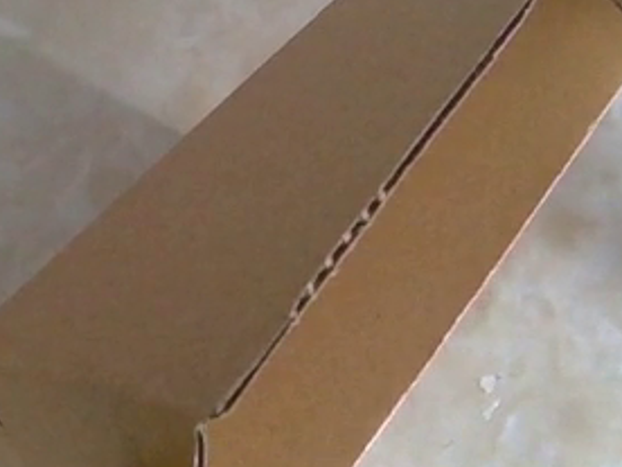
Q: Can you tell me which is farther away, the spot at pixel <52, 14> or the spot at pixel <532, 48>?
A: spot at pixel <52, 14>
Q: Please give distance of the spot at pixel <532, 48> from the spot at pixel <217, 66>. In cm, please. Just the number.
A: 18
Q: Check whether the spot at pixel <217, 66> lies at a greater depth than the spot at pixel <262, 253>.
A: Yes.
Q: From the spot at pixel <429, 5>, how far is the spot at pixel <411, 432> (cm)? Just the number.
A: 23
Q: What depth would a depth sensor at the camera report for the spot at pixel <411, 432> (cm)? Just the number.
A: 33
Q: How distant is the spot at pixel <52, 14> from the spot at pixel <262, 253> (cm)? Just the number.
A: 23
